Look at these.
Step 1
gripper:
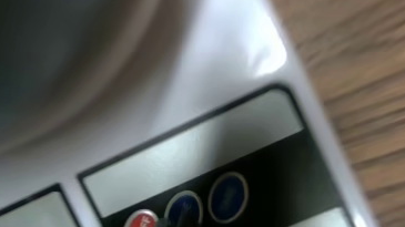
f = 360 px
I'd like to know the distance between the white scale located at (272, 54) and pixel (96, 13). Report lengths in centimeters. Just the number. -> 5.1
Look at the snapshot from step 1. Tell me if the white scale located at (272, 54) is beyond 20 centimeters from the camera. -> no
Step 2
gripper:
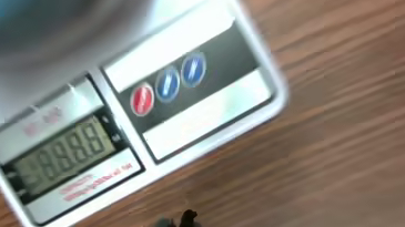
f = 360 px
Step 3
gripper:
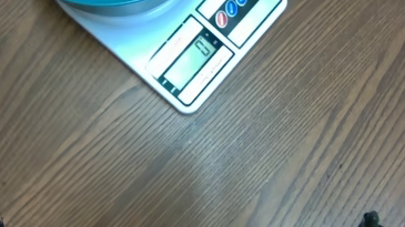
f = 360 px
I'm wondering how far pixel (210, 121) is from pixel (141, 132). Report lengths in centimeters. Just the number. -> 6.6
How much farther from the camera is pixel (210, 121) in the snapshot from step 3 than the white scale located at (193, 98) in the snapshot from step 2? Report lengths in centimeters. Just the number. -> 16.9
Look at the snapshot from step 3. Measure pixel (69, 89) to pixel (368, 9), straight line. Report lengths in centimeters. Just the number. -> 30.7
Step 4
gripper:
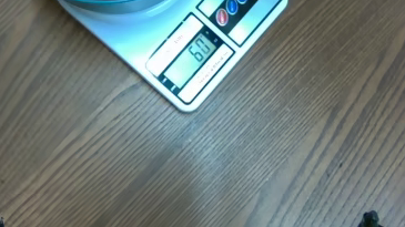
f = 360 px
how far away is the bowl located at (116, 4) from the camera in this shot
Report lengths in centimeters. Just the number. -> 24.8
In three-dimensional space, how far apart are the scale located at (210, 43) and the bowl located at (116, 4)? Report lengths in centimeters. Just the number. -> 10.8
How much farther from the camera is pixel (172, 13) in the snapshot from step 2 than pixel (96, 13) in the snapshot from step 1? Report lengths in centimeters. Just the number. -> 7.1
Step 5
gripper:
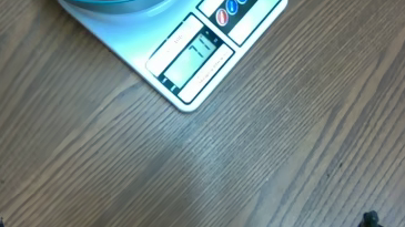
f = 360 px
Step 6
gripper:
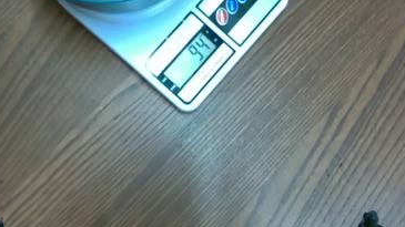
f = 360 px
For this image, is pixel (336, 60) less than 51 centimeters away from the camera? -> yes
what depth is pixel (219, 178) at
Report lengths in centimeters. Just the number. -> 33.5
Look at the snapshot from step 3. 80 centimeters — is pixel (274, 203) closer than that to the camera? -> yes
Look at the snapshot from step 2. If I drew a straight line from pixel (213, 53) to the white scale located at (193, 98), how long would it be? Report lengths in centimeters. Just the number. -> 2.4
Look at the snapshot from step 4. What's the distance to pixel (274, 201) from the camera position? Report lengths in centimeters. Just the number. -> 33.7
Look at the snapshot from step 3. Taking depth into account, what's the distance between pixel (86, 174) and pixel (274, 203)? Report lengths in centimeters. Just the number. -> 17.7
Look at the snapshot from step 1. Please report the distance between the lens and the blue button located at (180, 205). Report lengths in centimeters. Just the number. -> 10.7
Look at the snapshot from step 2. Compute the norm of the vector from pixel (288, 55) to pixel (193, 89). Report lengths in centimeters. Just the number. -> 5.4
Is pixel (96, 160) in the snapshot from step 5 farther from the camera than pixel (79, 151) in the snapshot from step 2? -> yes
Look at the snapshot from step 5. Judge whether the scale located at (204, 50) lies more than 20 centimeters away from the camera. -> yes
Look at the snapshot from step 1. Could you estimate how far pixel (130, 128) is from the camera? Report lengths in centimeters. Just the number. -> 10.6
